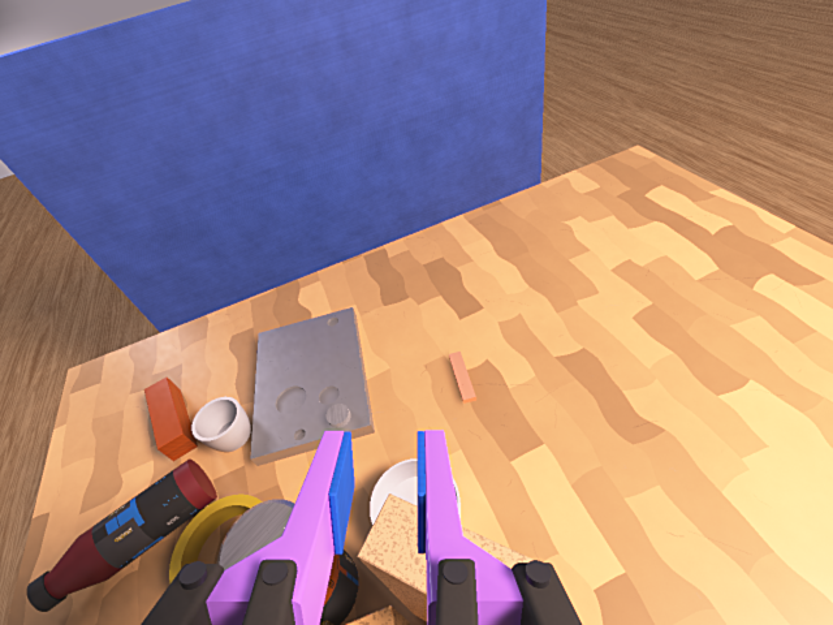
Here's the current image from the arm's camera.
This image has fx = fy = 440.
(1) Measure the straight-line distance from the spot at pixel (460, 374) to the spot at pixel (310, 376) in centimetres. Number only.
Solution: 17.6
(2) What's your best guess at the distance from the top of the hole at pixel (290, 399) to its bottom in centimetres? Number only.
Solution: 0.4
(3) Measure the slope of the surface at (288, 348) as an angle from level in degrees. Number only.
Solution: 0
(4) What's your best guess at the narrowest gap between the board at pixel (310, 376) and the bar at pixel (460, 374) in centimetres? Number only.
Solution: 10.1
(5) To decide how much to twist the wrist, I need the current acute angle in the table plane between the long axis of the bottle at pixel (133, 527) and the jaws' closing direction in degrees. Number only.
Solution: 39
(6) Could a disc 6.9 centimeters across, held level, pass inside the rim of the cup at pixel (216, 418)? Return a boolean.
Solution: false
